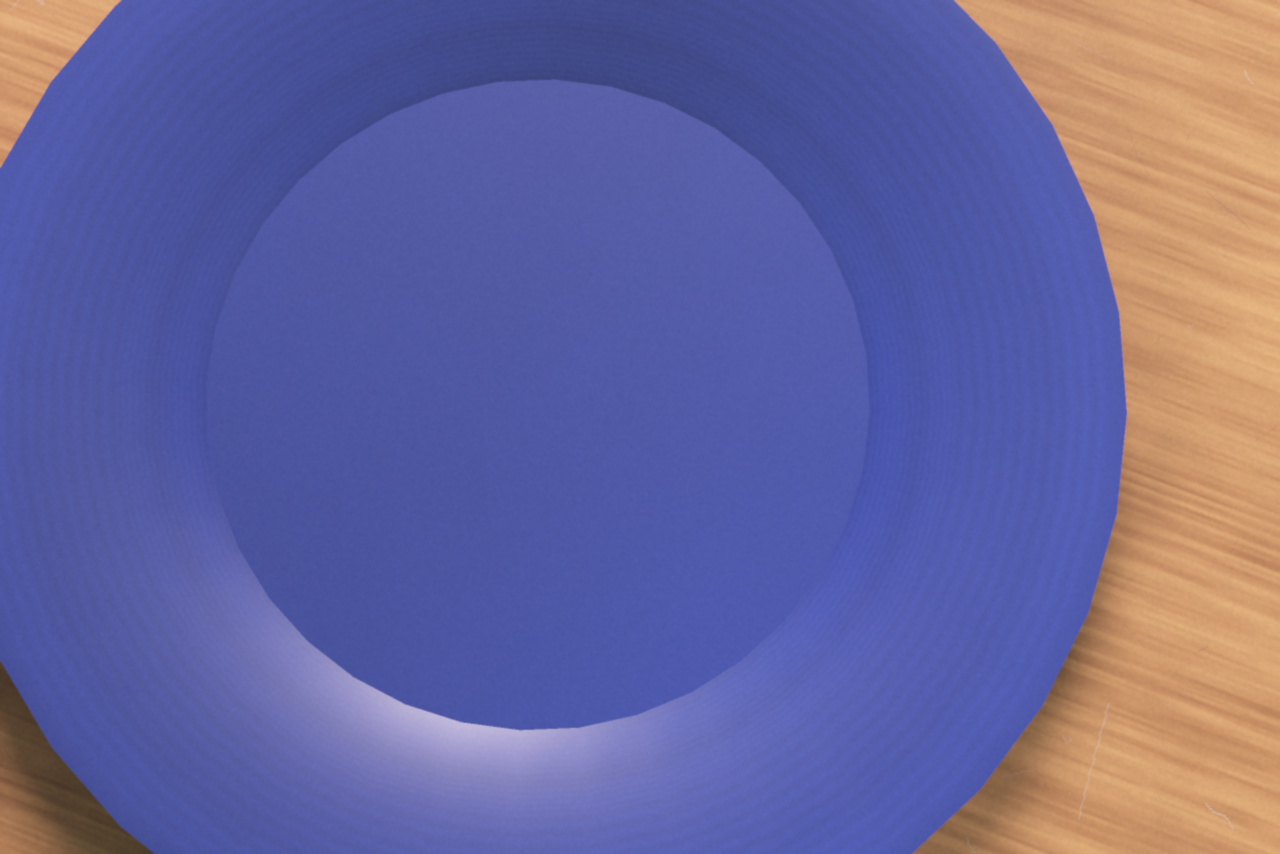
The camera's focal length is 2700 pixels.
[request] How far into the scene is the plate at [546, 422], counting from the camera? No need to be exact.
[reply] 52 cm
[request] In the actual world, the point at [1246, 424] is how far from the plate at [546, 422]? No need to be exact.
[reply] 13 cm
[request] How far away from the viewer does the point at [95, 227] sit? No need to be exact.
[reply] 52 cm
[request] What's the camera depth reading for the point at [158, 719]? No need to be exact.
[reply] 50 cm
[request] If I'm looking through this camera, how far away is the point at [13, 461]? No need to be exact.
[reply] 51 cm
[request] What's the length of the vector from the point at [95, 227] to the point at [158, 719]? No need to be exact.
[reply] 9 cm
